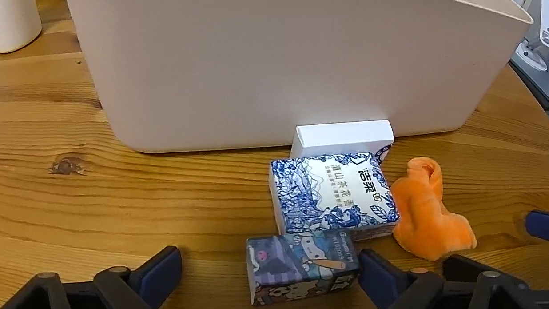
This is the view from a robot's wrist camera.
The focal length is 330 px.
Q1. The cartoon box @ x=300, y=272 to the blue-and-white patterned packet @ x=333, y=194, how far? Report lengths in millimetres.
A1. 50 mm

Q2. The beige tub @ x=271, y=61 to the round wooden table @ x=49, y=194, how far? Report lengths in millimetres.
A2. 153 mm

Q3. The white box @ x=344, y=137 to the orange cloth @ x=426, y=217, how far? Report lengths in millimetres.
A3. 64 mm

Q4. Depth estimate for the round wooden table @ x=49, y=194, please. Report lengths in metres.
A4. 0.170 m

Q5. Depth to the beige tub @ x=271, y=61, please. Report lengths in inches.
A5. 5.6 in

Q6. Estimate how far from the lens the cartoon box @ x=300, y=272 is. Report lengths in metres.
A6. 0.133 m

